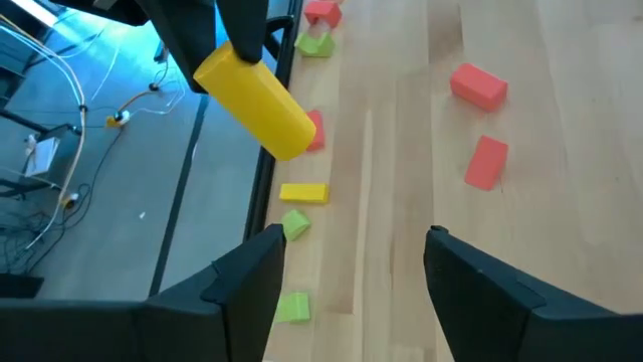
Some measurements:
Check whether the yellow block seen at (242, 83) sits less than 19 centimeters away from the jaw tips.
Yes
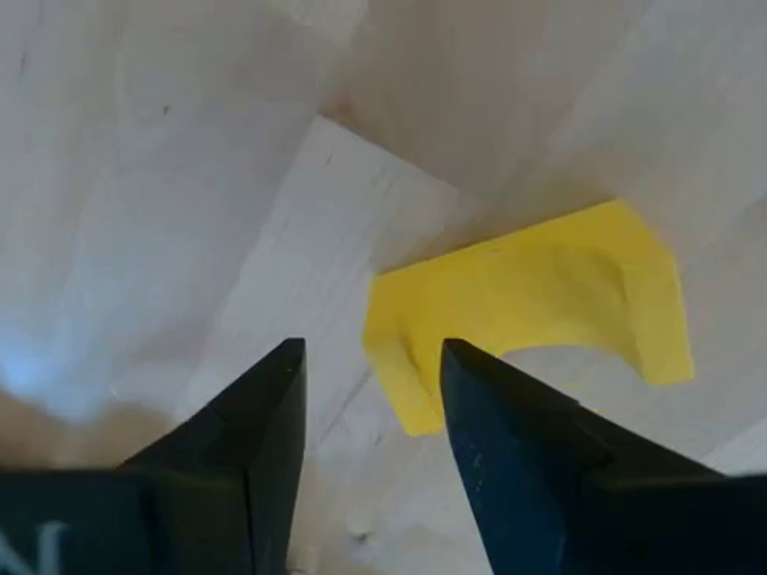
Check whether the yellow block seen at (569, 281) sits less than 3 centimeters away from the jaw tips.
No
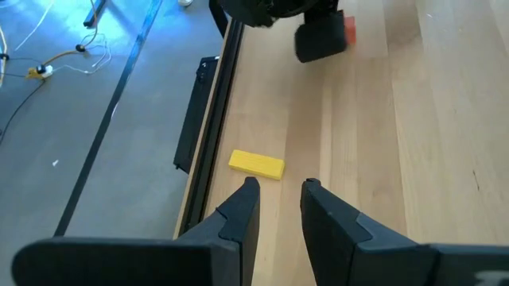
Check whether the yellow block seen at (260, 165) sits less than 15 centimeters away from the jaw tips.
No
